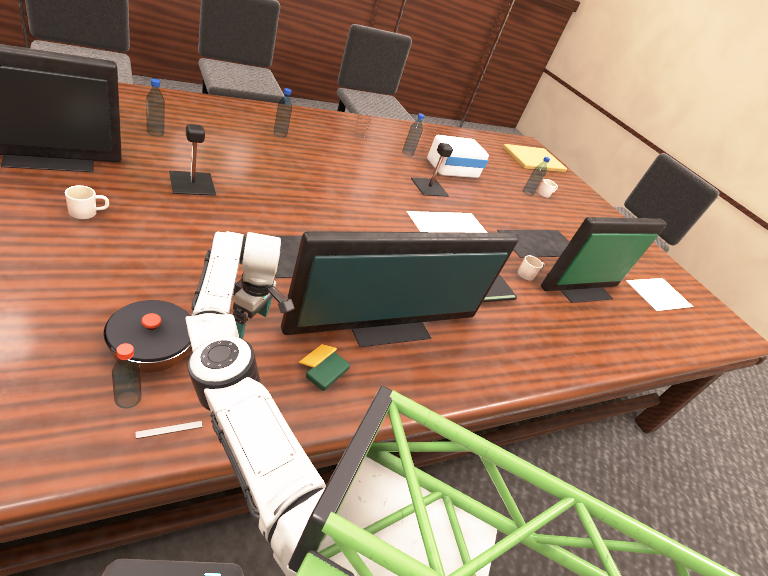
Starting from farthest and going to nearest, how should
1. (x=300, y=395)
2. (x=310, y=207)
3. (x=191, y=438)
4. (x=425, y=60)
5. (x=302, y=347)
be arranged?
(x=425, y=60), (x=310, y=207), (x=302, y=347), (x=300, y=395), (x=191, y=438)

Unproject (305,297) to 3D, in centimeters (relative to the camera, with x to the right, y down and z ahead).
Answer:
(-21.1, 2.6, 131.0)

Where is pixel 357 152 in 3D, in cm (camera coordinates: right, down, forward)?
(-13.3, -68.0, 244.3)

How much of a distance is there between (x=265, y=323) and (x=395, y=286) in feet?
1.300

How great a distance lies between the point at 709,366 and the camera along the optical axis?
200.1 centimetres

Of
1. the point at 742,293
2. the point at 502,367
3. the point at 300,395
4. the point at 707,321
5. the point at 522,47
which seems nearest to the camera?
the point at 300,395

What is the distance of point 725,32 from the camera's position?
12.714 ft

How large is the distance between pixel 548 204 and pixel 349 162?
1128 millimetres

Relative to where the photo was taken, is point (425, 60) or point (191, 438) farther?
point (425, 60)

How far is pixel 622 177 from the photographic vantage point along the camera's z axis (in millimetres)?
4727

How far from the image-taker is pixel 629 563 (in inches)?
81.17

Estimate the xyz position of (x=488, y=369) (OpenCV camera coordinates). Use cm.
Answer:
(33.6, 26.2, 156.5)

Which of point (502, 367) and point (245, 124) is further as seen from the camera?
point (245, 124)

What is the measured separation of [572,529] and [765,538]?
1105 millimetres

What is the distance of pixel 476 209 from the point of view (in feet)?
7.775

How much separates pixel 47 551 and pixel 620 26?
563.1cm

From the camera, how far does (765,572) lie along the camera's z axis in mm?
2234

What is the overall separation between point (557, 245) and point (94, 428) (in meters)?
2.002

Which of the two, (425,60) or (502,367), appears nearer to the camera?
(502,367)

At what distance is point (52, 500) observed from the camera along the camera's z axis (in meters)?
0.941

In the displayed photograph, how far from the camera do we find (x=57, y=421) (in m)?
1.048

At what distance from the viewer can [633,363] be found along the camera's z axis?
1.822 metres

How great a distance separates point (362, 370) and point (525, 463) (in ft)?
3.276
